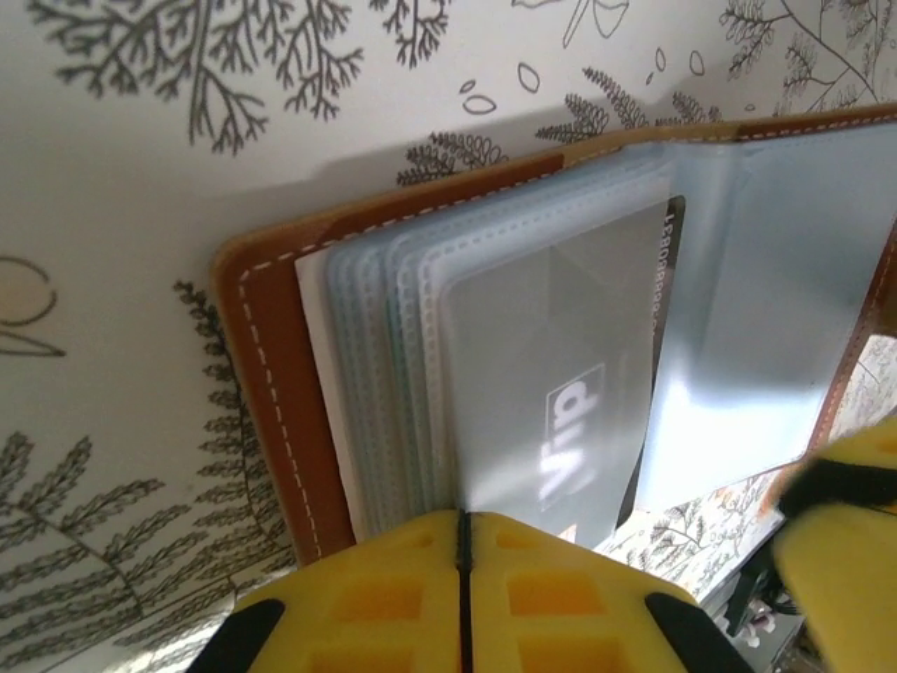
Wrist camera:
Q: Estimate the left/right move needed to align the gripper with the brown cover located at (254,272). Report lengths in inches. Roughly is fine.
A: Approximately 1 in to the left.
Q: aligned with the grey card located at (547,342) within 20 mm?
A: Nope.
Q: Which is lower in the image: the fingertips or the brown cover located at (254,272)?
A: The fingertips are lower in the image.
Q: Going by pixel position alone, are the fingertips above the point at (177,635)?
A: Yep.
